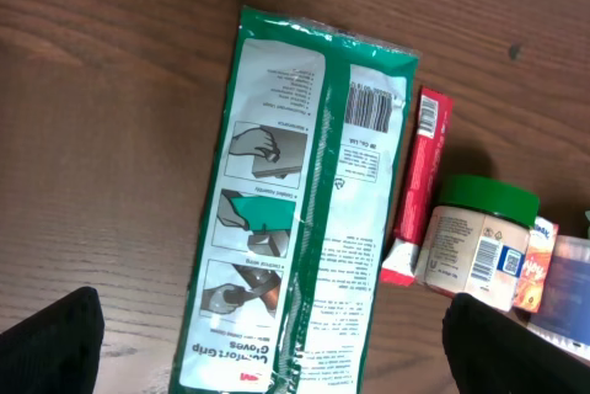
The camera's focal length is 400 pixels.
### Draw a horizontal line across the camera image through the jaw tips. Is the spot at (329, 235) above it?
yes

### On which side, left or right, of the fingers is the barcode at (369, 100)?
right

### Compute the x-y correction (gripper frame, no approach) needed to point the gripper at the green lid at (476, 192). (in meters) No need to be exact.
0.14m right; 0.06m down

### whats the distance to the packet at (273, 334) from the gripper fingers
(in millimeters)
about 191mm

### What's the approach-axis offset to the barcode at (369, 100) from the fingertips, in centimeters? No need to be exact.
about 22cm

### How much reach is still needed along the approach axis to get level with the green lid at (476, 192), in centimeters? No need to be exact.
about 17cm

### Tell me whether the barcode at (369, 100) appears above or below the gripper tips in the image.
above

